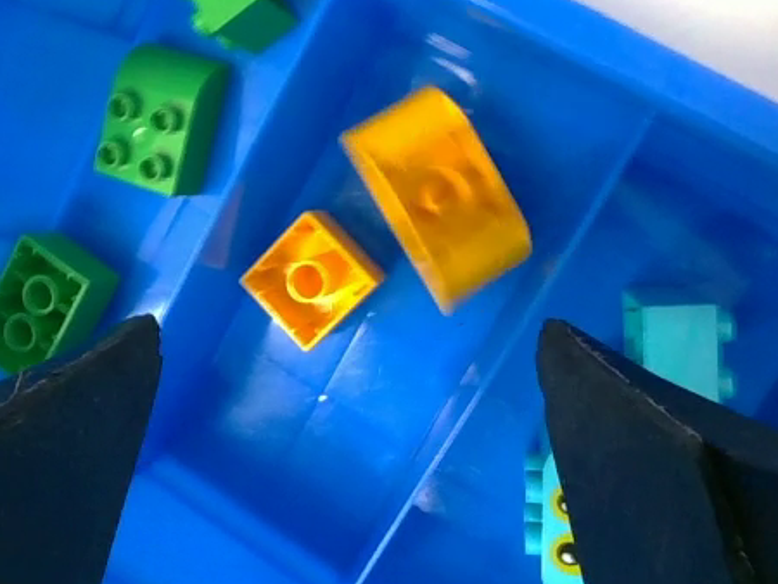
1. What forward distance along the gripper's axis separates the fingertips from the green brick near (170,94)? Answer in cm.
Around 9.9 centimeters.
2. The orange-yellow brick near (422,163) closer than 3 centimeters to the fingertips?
No.
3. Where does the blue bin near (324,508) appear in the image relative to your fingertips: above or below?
Below.
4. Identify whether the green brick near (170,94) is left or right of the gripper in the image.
Left.
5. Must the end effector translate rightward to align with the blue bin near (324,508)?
No.
